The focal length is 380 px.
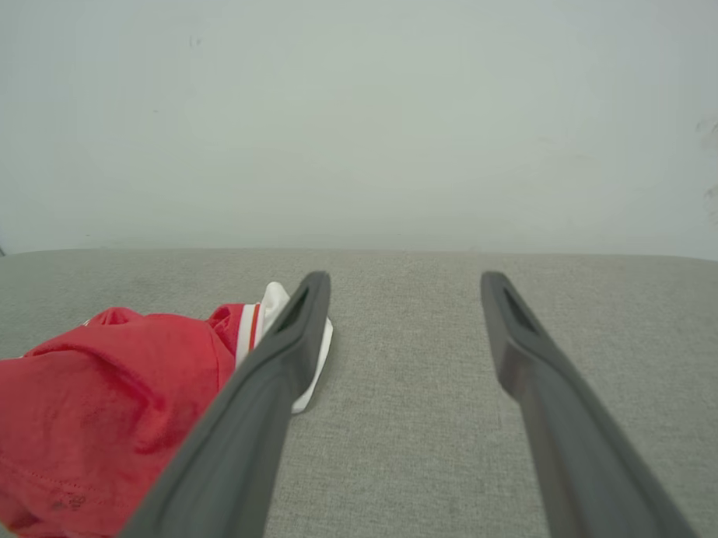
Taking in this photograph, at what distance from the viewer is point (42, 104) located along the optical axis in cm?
68.4

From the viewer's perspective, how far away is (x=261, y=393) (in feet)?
0.241

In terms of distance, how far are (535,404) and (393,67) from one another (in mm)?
540

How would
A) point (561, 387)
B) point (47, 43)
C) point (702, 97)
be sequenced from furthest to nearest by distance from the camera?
1. point (47, 43)
2. point (702, 97)
3. point (561, 387)

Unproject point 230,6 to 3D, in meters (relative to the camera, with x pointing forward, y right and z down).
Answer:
(0.528, -0.177, -0.363)

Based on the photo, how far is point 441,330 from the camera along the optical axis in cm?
32.7

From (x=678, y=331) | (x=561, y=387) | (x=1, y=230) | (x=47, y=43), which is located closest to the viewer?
(x=561, y=387)

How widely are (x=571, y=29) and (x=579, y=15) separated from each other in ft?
0.053

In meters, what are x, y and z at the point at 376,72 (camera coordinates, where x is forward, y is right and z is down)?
(0.524, 0.024, -0.275)

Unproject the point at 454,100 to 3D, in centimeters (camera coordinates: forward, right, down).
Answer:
(51.7, 13.4, -23.7)

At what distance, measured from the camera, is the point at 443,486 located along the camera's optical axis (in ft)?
0.716

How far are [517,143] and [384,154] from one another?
7.77 inches

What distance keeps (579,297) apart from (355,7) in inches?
17.89

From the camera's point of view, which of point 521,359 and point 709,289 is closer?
point 521,359

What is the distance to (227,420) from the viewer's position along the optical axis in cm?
6.8

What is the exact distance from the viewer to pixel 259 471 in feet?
0.215

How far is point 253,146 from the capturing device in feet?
2.056

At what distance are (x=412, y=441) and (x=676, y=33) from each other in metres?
0.563

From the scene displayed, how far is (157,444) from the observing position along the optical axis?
0.219m

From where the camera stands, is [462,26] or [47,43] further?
[47,43]

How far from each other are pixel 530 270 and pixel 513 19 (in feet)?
1.064

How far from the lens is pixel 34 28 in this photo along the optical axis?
614mm
